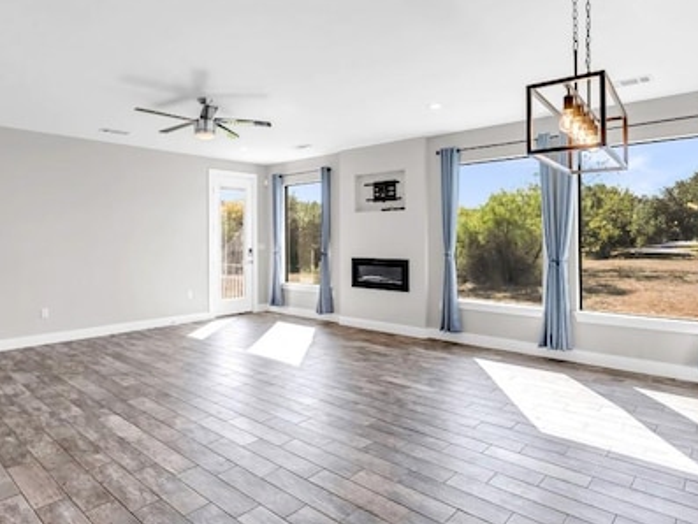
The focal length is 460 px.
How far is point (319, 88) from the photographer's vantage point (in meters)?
4.30

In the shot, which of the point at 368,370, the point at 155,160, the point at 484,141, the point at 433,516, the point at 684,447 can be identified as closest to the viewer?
the point at 433,516

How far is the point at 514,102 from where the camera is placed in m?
4.80

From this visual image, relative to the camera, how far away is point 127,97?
4507 millimetres

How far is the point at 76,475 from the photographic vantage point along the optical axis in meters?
2.86

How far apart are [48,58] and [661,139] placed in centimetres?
568

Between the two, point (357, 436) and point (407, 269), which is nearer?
point (357, 436)

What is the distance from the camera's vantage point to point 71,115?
203 inches

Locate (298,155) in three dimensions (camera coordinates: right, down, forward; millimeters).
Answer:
(-873, -1842, 7883)

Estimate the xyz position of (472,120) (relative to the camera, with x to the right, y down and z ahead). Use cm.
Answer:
(150, -173, 555)

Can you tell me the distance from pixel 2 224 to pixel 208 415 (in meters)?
4.12

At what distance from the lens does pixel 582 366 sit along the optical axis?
5131mm

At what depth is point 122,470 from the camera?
2914 millimetres

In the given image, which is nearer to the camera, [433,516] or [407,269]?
[433,516]

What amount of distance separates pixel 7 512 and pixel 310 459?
162 cm

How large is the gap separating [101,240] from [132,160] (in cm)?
127

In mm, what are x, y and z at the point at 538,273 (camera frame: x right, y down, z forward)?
(2346, 128, 5732)

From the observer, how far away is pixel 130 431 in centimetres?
347

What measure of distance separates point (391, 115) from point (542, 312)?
2.94m

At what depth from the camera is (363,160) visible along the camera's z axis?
23.7ft

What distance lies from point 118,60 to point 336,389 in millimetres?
3340

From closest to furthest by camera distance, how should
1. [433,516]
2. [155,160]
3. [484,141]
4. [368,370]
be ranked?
1. [433,516]
2. [368,370]
3. [484,141]
4. [155,160]

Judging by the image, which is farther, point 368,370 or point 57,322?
point 57,322
